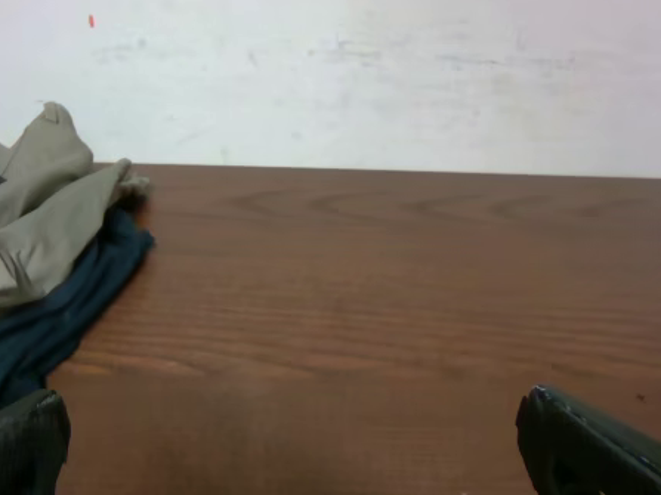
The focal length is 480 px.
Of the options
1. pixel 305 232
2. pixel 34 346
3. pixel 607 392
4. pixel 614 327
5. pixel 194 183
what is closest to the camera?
pixel 34 346

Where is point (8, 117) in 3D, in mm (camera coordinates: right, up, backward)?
(-392, 158, -551)

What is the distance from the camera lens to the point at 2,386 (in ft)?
0.844

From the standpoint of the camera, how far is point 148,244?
0.427 m

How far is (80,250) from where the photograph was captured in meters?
0.345

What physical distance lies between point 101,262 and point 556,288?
37.9 cm

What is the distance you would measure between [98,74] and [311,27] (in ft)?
0.823

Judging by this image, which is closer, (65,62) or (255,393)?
(255,393)

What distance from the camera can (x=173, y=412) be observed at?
28.3 cm

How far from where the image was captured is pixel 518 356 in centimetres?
35.3

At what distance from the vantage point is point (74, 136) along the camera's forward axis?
43.0 cm

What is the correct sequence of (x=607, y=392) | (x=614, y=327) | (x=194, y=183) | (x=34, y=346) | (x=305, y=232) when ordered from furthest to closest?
1. (x=194, y=183)
2. (x=305, y=232)
3. (x=614, y=327)
4. (x=607, y=392)
5. (x=34, y=346)

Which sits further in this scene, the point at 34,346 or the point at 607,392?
the point at 607,392

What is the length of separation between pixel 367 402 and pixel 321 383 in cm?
3.2

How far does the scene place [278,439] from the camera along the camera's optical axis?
27.6 centimetres

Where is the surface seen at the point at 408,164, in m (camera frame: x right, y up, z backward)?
(0.099, 0.106, -0.624)

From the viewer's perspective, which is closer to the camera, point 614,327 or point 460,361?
point 460,361

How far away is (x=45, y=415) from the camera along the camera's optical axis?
0.084 meters

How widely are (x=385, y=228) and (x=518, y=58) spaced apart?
26.4 centimetres

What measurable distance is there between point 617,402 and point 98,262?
37.7cm

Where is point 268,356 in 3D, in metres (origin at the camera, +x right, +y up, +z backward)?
(-0.043, -0.075, -0.329)

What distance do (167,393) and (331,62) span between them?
0.408 metres

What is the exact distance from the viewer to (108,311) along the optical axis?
1.161 feet
